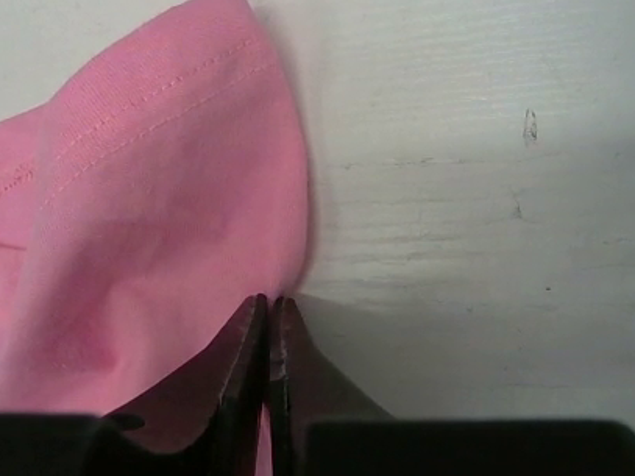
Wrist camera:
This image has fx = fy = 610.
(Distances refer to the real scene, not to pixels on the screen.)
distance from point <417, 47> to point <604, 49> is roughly 41 mm
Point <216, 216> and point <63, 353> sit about 52 mm from each other.
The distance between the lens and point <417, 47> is 147 mm.
